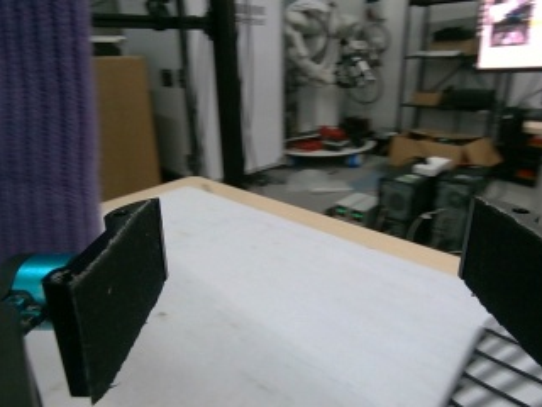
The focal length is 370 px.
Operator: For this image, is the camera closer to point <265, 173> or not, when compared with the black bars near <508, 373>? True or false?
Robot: false
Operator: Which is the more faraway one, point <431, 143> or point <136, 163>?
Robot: point <431, 143>
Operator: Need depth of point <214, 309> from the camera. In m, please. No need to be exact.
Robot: 0.4 m
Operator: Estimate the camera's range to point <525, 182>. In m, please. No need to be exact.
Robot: 2.5 m
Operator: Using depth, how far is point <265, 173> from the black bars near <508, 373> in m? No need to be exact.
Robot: 2.6 m
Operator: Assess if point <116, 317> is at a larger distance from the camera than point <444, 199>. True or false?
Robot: false
